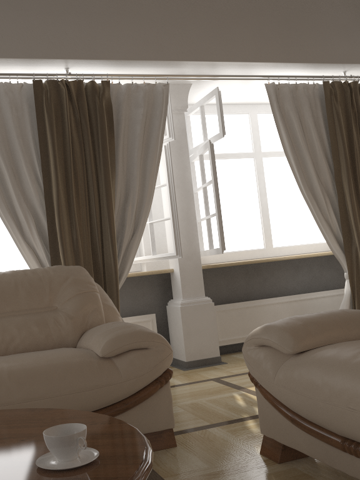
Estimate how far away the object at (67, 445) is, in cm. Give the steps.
Opposite edges: (44, 441), (86, 441)
Physical size ~ 9.7 cm
Size in the image = 86 - 44 = 42 px
Focal length ~ 550 px
Distance from the camera = focal length * physical size / size in the image = 550 * 9.7 / 42 = 127.0 cm
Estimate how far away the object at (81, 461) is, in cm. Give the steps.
Opposite edges: (35, 464), (98, 455)
Physical size ~ 15.0 cm
Size in the image = sqrt((98 - 35)**2 + (464 - 455)**2) = 64 px
Distance from the camera = focal length * physical size / size in the image = 550 * 15.0 / 64 = 128.9 cm
